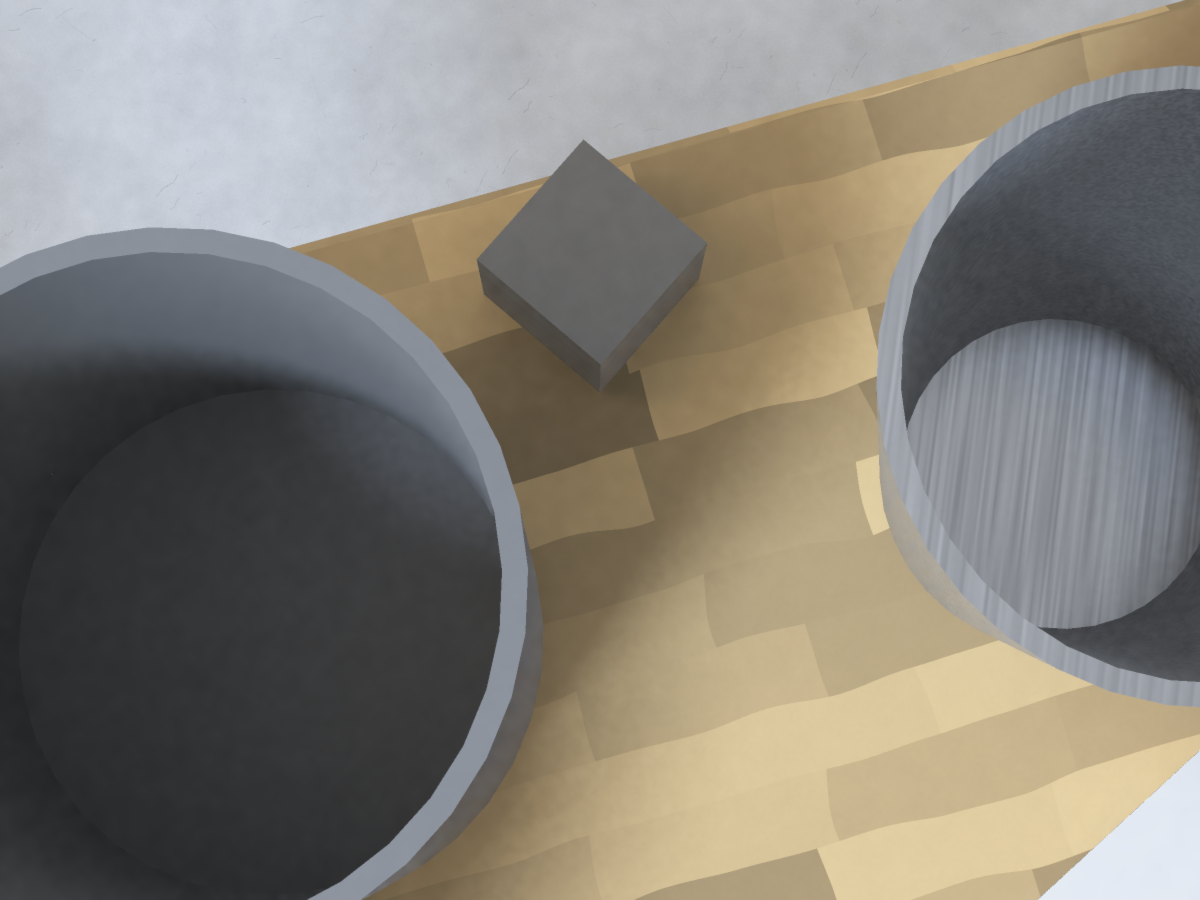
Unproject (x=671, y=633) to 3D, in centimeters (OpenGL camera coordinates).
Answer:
(1.1, -2.9, -35.3)

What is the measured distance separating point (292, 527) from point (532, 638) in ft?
0.25

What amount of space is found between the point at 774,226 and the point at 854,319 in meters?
0.02

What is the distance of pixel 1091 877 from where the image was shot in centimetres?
34.8

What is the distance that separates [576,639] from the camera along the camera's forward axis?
1.158 feet

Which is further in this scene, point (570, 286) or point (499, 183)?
point (499, 183)

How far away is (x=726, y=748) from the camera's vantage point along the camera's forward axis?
1.151 ft

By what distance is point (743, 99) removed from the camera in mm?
1085

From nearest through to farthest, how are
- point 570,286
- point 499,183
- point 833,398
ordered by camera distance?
point 570,286 < point 833,398 < point 499,183

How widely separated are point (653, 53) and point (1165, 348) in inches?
29.91

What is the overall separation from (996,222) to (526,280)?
74mm

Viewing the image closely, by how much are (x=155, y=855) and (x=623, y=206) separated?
0.406 ft

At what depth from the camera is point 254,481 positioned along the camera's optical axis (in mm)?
352

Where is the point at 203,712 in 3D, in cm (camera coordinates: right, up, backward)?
(-6.2, -4.1, -34.7)

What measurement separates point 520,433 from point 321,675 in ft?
0.16

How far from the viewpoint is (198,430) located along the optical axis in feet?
1.16

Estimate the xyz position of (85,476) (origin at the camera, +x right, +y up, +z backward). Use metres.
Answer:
(-0.082, -0.004, -0.352)

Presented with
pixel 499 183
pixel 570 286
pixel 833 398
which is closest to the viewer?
pixel 570 286

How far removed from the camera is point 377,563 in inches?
13.80

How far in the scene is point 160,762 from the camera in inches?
13.61

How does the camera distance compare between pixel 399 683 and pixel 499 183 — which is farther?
pixel 499 183

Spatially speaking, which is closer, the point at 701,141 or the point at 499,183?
the point at 701,141

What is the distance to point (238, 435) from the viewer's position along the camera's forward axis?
353mm
